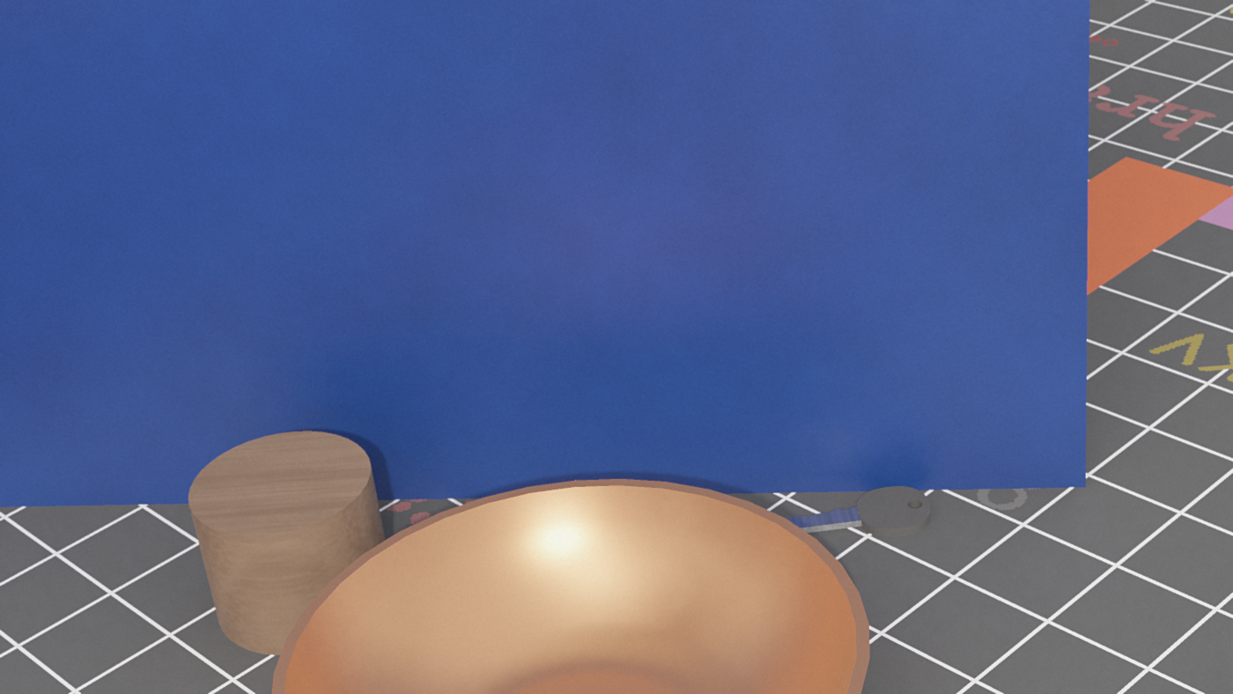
Prompt: what is distance between pixel (313, 409) and the key at pixel (876, 513)
Answer in mm.
Response: 161

Prompt: what is distance between the cylinder at pixel (281, 528) and pixel (560, 328)
Answer in mm.
Response: 95

Prompt: what is distance between pixel (752, 37) and pixel (345, 126)
Answer in mm.
Response: 110

Prompt: what is distance between pixel (1041, 29) and pixel (529, 188)
Answer in mm.
Response: 137

